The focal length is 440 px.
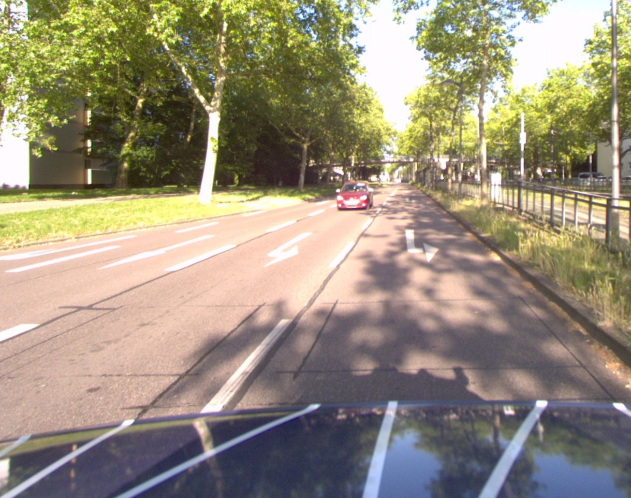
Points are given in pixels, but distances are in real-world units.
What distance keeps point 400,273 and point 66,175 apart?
4227 centimetres

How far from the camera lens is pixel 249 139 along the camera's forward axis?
159 ft

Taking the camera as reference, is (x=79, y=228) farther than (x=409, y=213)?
No

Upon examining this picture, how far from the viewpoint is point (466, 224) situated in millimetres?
12956

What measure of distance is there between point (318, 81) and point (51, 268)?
2048 cm

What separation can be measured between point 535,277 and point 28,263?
10557 mm

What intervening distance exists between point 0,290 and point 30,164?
114 ft

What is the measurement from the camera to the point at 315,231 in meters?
14.8

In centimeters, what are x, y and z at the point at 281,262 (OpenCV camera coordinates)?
(-62, 24, 962)

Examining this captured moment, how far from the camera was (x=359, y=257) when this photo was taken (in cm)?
960

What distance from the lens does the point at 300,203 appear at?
30458 millimetres

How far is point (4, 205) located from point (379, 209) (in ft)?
53.1

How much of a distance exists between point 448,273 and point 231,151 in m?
40.5

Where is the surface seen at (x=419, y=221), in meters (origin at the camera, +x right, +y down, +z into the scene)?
(3.90, -0.98, 15.82)

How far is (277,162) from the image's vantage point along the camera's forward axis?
5502 cm

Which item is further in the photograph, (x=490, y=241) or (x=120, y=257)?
(x=120, y=257)

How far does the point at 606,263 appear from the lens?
6193 mm

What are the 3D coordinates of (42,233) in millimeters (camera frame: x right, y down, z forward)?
(-7466, -580, 14089)

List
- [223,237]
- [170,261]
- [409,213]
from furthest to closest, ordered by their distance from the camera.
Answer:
1. [409,213]
2. [223,237]
3. [170,261]

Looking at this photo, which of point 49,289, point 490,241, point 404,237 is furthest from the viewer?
point 404,237

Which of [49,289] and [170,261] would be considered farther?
[170,261]

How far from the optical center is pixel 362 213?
2076 centimetres

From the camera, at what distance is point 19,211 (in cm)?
1826
